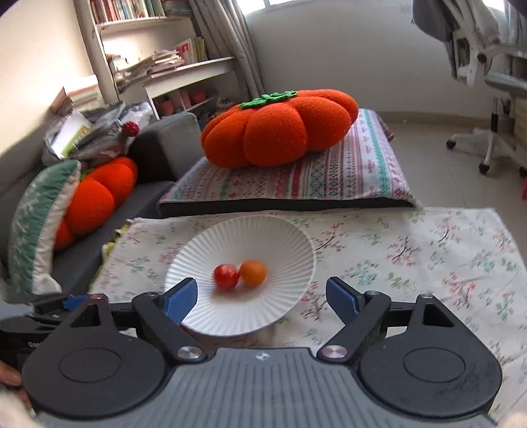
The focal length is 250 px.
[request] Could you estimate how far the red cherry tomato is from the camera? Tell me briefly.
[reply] Somewhere near 321mm.
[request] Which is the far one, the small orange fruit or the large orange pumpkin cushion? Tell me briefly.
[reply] That's the large orange pumpkin cushion.
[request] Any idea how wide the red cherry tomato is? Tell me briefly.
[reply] 36mm wide.
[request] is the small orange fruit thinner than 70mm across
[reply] Yep.
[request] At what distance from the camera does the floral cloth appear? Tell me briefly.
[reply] The floral cloth sits about 313mm away.
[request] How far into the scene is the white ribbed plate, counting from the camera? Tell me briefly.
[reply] Looks like 383mm.
